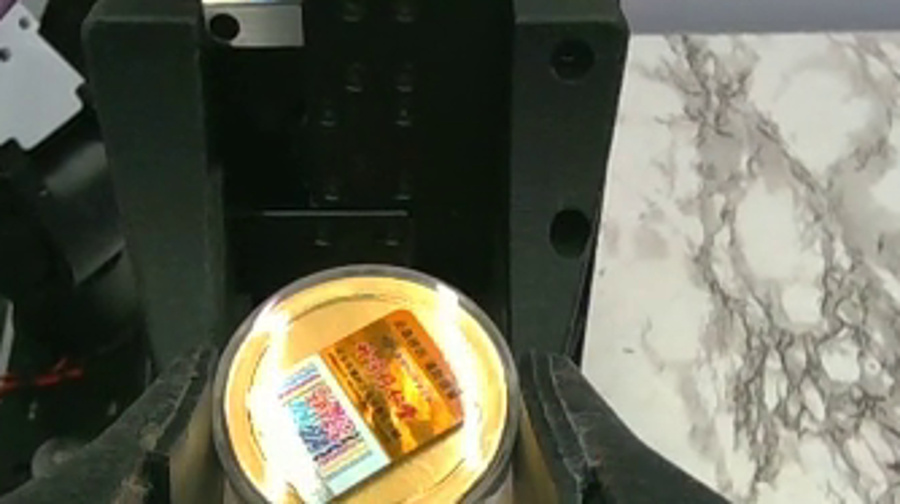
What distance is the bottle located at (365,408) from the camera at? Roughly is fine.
13 cm
